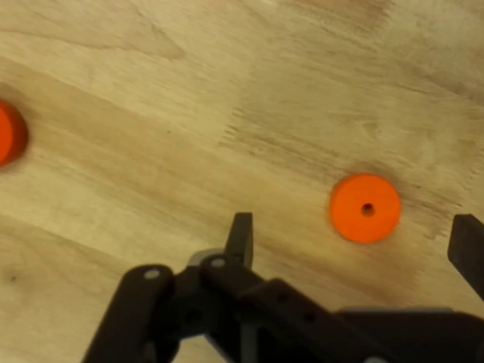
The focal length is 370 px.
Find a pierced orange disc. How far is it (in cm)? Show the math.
Pixel: (358, 203)
Endpoints: (328, 204), (400, 211)
Apparent size = sqrt((400 - 328)^2 + (211 - 204)^2) = 72 px
Actual size: about 3.8 cm
Depth = focal length * actual size / apparent size = 370 * 3.8 / 72 = 19.5 cm
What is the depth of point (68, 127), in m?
0.189
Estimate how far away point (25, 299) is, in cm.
20.2
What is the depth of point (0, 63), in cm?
18.3
